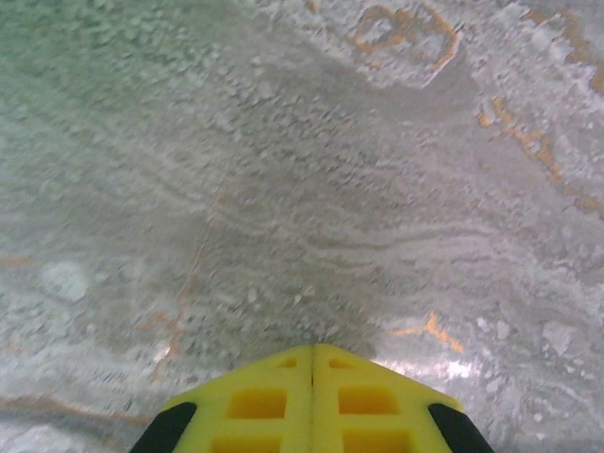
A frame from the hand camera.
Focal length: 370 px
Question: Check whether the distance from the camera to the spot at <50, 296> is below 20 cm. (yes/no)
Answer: Yes

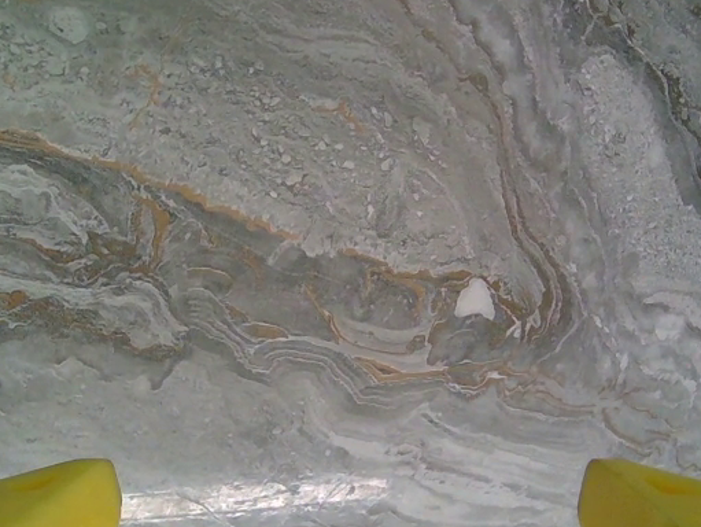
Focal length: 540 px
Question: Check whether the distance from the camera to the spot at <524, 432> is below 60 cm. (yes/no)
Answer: Yes

